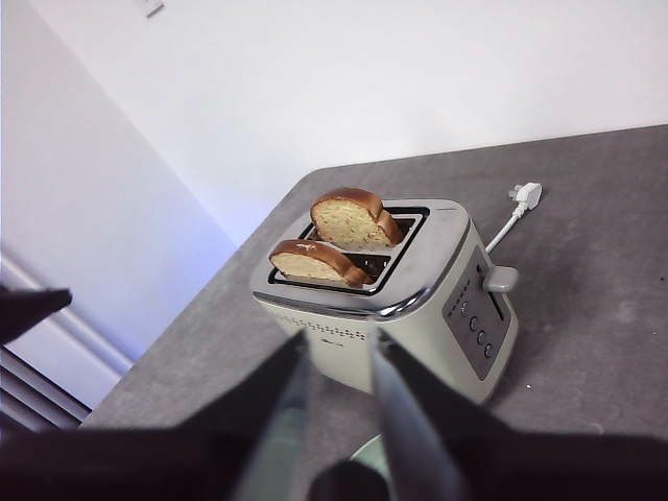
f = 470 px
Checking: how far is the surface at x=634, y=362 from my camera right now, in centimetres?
44.5cm, roughly.
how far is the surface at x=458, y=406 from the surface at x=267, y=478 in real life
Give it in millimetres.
Best guess: 37mm.
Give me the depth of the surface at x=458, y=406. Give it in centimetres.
Roughly 8.8cm.
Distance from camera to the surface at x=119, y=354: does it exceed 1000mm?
Yes
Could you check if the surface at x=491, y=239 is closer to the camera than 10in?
No
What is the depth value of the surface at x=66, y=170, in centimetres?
Roughly 135.5cm from the viewpoint.
